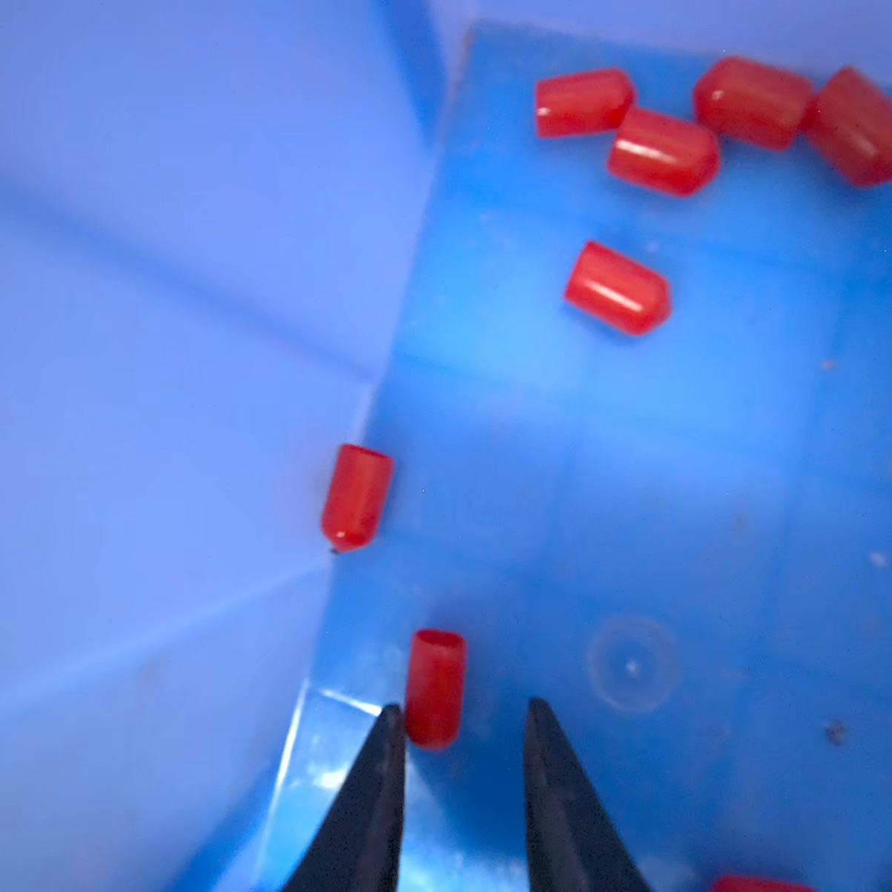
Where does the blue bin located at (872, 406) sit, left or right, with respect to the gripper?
right
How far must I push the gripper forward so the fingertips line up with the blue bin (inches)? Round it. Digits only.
1
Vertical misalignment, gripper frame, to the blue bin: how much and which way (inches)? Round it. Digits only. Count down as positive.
-2
